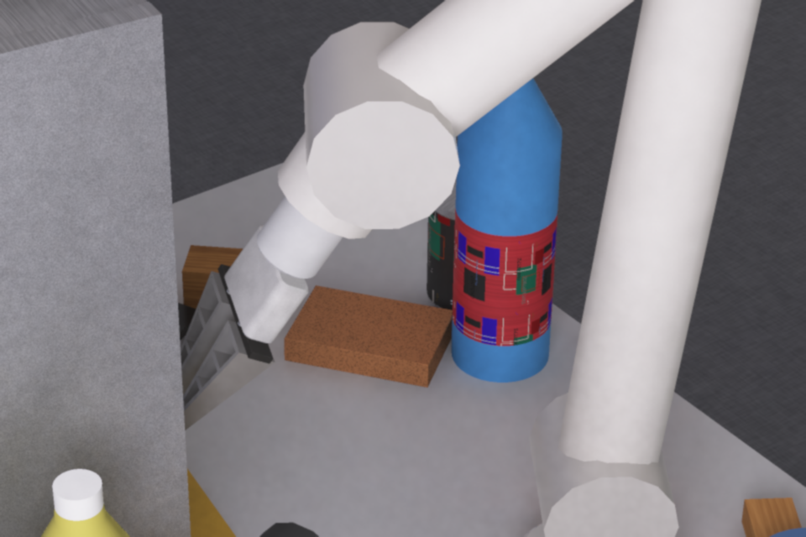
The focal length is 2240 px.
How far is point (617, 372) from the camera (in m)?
1.582
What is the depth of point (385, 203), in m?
1.469
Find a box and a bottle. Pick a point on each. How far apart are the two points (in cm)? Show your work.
Box: pixel (369, 336), depth ≈ 199.1 cm
Bottle: pixel (506, 238), depth ≈ 189.2 cm
Offset in the image plane ≈ 14.5 cm
Depth offset = 199.1 - 189.2 = 9.9 cm
Distance = √(offset in the image plane² + depth offset²) = √(14.5² + 9.9²) = 17.6 cm
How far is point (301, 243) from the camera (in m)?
1.519
